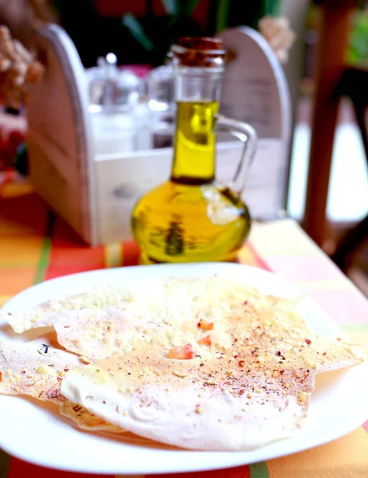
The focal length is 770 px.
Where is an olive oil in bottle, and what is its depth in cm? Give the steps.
Position in the image: (192, 185)
Edge pixels: (186, 261), (207, 40)
Size in pixels = sqrt((207 - 186)**2 + (261 - 40)**2) = 222 px
Real size ~ 17.7 cm
Depth = focal length * real size / size in pixels = 770 * 17.7 / 222 = 61.4 cm
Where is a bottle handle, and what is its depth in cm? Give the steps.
Position in the image: (247, 150)
Edge pixels: (235, 119), (241, 193)
Size in pixels = sqrt((241 - 235)**2 + (193 - 119)**2) = 74 px
Real size ~ 6.0 cm
Depth = focal length * real size / size in pixels = 770 * 6.0 / 74 = 62.4 cm
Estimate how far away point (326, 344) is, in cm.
48.9
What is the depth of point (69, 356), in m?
0.478
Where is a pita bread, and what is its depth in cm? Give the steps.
Position in the image: (212, 389)
Edge pixels: (69, 398), (361, 360)
Size in pixels = sqrt((361 - 69)**2 + (398 - 360)**2) = 294 px
Real size ~ 17.3 cm
Depth = focal length * real size / size in pixels = 770 * 17.3 / 294 = 45.3 cm
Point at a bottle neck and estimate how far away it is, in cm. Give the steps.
Position in the image: (195, 126)
Edge pixels: (191, 184), (199, 68)
Size in pixels = sqrt((199 - 191)**2 + (184 - 68)**2) = 116 px
Real size ~ 9.1 cm
Depth = focal length * real size / size in pixels = 770 * 9.1 / 116 = 60.4 cm
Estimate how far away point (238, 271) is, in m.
0.582
